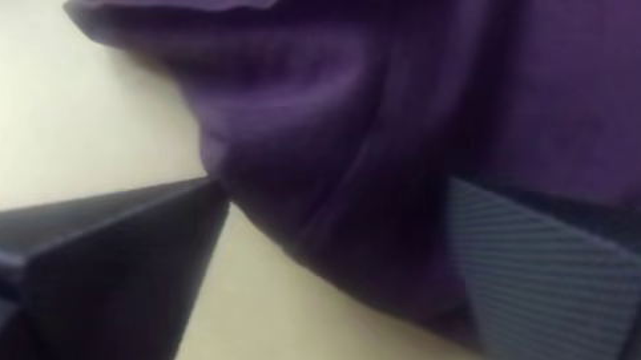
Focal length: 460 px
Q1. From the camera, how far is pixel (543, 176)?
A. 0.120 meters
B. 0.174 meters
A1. A. 0.120 meters

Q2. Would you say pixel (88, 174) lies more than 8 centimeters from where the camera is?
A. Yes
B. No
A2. A. Yes

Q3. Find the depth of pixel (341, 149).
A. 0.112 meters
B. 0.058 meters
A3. A. 0.112 meters

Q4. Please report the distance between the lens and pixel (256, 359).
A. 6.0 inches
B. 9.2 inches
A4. A. 6.0 inches

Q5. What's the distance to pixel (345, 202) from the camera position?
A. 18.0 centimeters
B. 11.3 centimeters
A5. B. 11.3 centimeters

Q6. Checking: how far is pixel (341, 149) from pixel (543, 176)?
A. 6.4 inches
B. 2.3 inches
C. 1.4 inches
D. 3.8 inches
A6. B. 2.3 inches

